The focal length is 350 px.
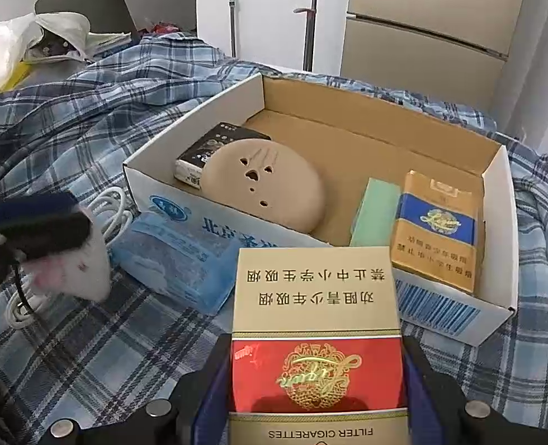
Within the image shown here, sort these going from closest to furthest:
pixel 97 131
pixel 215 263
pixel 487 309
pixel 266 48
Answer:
pixel 487 309 → pixel 215 263 → pixel 97 131 → pixel 266 48

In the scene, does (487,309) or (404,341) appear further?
(487,309)

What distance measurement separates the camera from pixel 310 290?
0.366 feet

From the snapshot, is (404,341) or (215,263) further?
(215,263)

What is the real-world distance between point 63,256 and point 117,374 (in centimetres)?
6.5

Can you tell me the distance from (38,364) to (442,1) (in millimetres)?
1151

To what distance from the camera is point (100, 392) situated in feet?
0.470

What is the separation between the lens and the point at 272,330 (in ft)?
0.344

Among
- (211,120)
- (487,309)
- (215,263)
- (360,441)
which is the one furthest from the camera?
(211,120)

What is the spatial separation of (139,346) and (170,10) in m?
3.573

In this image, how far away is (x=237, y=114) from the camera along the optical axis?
0.306 metres

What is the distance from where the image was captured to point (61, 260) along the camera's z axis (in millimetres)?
143

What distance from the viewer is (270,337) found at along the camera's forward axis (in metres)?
0.103

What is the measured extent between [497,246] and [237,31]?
70.85 inches

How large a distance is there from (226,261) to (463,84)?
107.5 cm

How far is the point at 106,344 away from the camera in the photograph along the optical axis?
16.3 centimetres

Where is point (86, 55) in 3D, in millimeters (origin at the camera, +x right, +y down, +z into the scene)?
(-276, -245, 402)

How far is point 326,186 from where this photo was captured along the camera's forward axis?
0.829ft

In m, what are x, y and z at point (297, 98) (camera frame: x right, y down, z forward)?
(0.020, -0.121, 0.318)

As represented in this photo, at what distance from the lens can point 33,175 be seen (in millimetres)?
274

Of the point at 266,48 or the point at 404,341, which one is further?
the point at 266,48

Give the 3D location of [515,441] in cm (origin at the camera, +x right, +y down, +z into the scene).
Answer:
(5.3, 4.9, 5.1)

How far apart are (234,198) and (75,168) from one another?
17.7 centimetres
